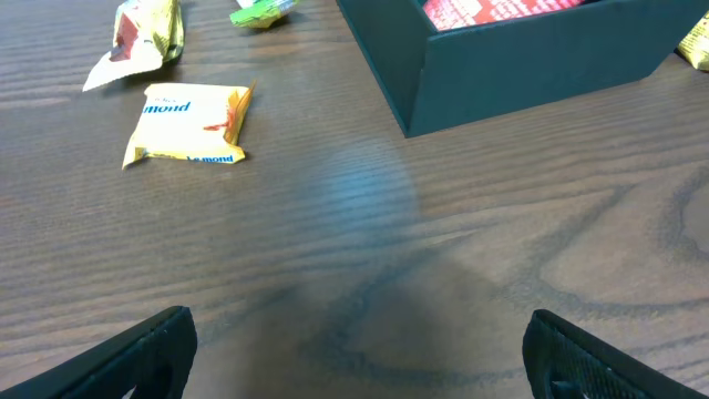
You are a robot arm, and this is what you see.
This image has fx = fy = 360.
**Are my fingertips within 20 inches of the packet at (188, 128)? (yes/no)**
yes

